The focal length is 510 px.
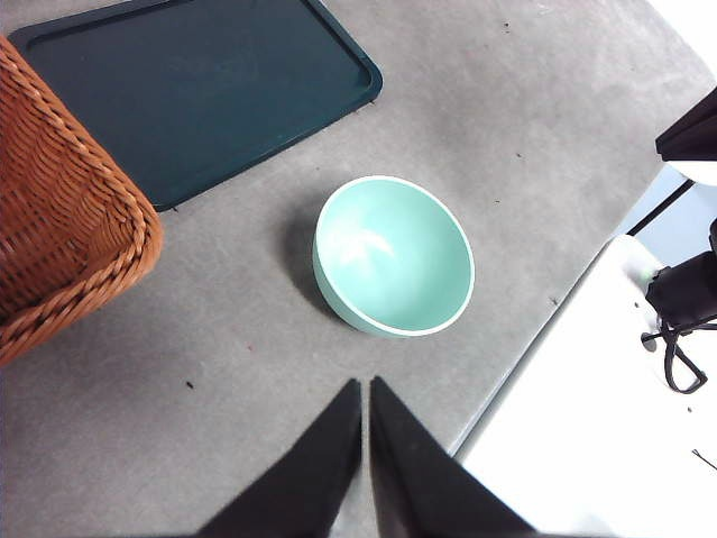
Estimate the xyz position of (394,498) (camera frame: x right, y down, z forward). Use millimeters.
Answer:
(6, 38, 85)

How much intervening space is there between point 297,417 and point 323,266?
10.0cm

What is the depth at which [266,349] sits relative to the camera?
0.344m

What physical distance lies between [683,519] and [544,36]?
0.550m

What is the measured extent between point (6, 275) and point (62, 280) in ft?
0.093

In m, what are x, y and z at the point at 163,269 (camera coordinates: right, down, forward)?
(-0.128, 0.000, 0.338)

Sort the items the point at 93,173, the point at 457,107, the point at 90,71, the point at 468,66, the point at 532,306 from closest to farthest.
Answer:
the point at 93,173 → the point at 90,71 → the point at 532,306 → the point at 457,107 → the point at 468,66

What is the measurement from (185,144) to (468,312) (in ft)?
0.846

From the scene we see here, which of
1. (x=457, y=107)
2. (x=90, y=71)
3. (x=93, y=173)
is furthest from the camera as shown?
(x=457, y=107)

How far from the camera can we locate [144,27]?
0.406 metres

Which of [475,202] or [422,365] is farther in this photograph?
[475,202]

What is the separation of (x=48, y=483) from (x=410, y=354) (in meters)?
0.238

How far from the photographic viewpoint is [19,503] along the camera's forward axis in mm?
262

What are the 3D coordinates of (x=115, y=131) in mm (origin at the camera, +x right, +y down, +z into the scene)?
(-170, -96, 361)

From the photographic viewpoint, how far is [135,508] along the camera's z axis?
280 millimetres

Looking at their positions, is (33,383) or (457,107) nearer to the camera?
(33,383)

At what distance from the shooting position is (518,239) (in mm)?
480

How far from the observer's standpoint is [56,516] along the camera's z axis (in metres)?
0.265

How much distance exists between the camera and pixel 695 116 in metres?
0.322

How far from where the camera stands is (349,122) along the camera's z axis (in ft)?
1.496

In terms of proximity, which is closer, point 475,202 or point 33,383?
point 33,383

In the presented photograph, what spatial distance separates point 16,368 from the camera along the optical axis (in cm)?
28.5

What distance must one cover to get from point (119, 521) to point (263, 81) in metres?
0.336
